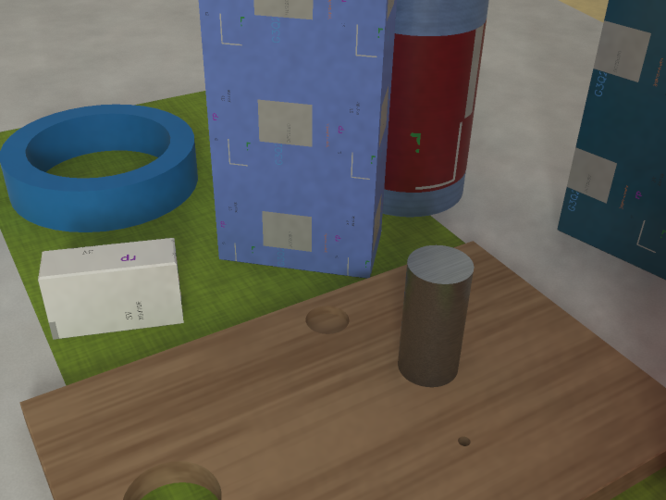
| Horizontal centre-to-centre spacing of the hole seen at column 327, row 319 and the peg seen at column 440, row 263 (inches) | 2 |
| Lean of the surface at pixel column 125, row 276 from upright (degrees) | 0 |
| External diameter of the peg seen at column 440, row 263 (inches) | 1 |
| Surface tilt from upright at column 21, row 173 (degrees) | 90 |
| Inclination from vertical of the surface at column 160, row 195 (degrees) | 0 |
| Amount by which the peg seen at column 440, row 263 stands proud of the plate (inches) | 2 |
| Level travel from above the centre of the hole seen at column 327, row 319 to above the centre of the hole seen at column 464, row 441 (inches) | 3 |
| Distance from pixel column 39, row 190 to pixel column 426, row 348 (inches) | 8 |
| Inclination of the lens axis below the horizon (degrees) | 35 |
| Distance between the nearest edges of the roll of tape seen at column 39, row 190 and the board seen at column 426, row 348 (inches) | 4 |
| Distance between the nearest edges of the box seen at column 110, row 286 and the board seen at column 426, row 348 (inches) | 1 |
